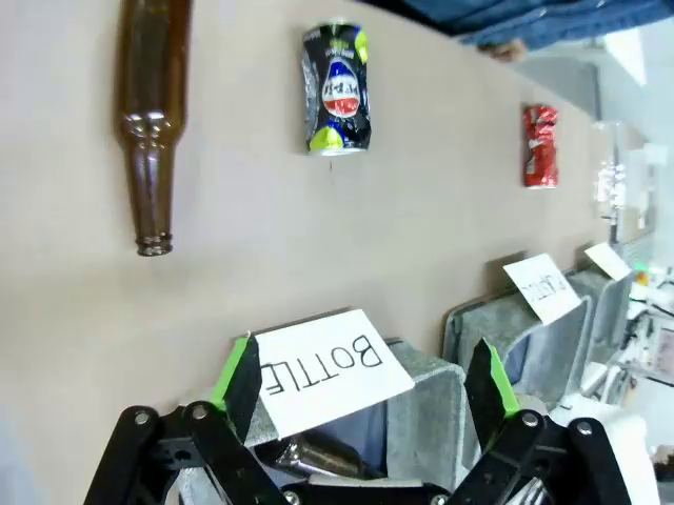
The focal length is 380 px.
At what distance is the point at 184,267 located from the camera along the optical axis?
288 millimetres

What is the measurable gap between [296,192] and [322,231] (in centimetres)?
4.6

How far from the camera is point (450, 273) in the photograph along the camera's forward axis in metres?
0.465

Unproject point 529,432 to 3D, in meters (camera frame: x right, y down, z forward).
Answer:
(0.054, 0.049, 0.090)

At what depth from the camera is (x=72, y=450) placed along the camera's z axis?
9.75 inches

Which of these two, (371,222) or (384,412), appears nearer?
(371,222)

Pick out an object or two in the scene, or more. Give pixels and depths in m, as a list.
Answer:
- dark can (335, 88): 0.279 m

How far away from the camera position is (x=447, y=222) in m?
0.445

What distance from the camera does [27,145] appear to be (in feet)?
0.663

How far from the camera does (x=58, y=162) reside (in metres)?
0.218

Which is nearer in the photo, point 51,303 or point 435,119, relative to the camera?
point 51,303

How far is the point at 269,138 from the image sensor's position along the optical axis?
0.308m

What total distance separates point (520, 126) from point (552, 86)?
2326 millimetres

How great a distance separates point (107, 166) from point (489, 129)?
1.468ft

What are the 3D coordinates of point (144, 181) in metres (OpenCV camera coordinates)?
(-0.125, -0.050, 0.224)

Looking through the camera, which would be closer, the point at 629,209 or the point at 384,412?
the point at 384,412

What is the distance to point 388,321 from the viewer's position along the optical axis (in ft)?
1.374

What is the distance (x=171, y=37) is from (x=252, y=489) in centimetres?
25.5
